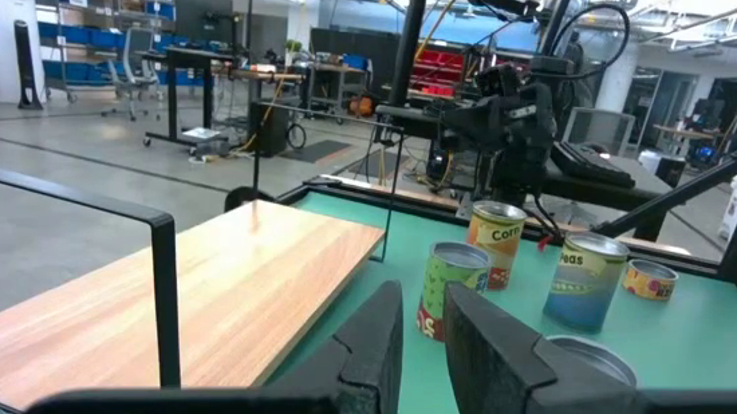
From where the camera sits, does pixel (412,50) lie nearer than pixel (16,244)?
A) Yes
B) No
Answer: A
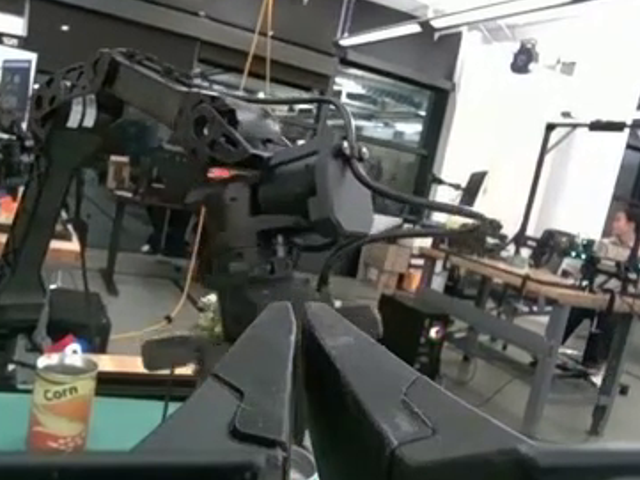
From where the camera sits, does pixel (257,46) lie nearer than pixel (312,179)?
A) No
B) Yes
Answer: A
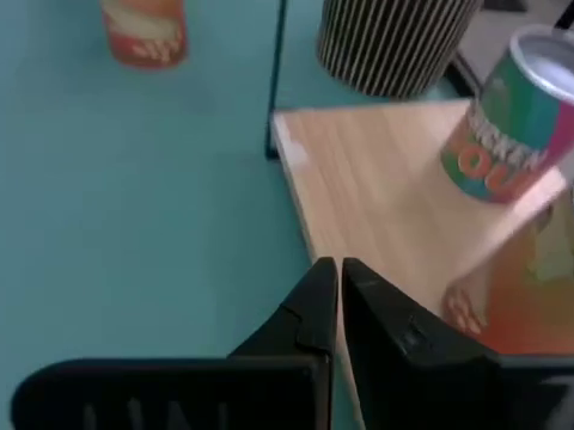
From where the camera sits, does pixel (104,62) lie nearer than pixel (17,234)?
A) Yes
B) No
Answer: B
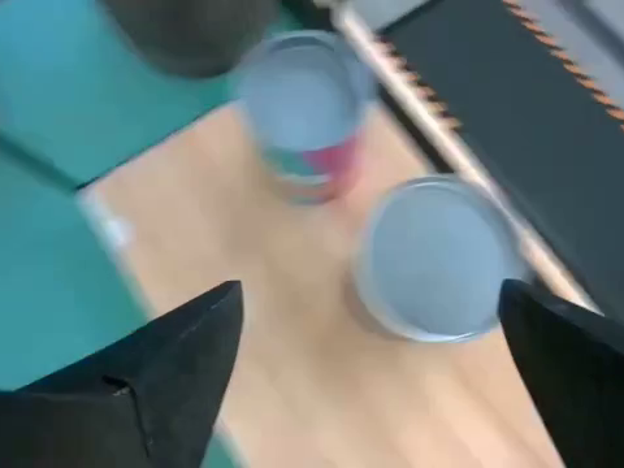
From where the camera sits, does pixel (173,299) lie nearer than pixel (420,228)?
A) Yes
B) No
Answer: B
